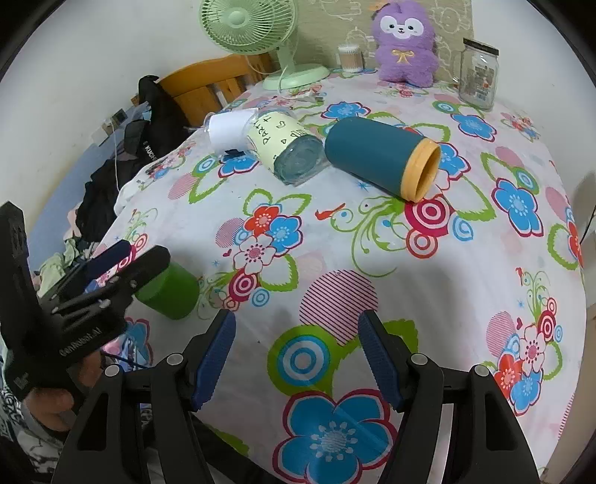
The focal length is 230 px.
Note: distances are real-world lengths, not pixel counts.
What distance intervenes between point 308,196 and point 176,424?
222mm

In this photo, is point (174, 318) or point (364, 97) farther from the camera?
point (364, 97)

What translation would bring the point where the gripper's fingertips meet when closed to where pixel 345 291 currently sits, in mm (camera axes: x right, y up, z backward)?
(37, 8, -44)

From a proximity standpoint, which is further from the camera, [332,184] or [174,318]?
[332,184]

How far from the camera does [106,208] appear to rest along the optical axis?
30.78 inches

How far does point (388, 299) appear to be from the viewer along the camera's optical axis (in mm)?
161

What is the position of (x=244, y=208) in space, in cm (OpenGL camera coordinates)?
(-5.7, 5.2, -24.7)

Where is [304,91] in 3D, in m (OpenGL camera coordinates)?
(0.018, 0.350, -0.399)

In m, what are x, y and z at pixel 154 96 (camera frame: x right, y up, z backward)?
(-0.585, 0.654, -0.639)

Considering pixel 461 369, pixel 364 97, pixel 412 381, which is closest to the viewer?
pixel 412 381

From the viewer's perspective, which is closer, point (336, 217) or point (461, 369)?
point (461, 369)

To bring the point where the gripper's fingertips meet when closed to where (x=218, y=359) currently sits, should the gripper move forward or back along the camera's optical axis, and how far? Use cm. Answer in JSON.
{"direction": "back", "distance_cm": 4.1}

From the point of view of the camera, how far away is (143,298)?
0.529ft

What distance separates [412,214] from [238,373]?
203mm

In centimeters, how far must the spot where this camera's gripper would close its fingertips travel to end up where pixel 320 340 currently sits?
4.3

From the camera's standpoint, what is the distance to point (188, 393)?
61 mm

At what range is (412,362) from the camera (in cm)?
7.1

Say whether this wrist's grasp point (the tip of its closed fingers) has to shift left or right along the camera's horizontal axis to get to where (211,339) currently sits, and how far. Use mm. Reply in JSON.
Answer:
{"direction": "left", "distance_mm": 37}

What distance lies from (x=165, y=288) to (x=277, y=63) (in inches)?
27.39

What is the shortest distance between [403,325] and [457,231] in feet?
0.332

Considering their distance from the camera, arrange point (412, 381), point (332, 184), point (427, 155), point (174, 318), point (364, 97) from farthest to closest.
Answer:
point (364, 97)
point (332, 184)
point (174, 318)
point (427, 155)
point (412, 381)

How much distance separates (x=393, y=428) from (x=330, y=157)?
0.248 metres

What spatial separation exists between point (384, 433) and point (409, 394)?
9.3 centimetres

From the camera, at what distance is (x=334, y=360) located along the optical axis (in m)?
0.149

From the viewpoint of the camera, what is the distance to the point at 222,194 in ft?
0.889

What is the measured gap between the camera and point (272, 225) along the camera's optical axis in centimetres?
22.4

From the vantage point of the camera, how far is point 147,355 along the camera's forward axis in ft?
0.599
